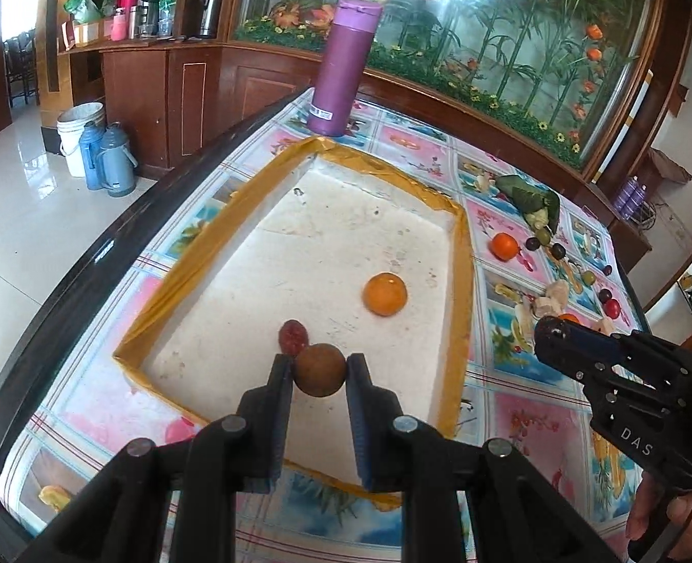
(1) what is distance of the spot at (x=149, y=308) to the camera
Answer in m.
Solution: Roughly 0.145 m
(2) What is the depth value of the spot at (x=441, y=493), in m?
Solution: Roughly 0.051 m
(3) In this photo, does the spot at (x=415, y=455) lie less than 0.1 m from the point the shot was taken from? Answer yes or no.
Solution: Yes
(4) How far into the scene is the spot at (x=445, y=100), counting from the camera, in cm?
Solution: Roughly 107.4 cm
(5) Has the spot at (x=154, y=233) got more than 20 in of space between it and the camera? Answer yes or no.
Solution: No
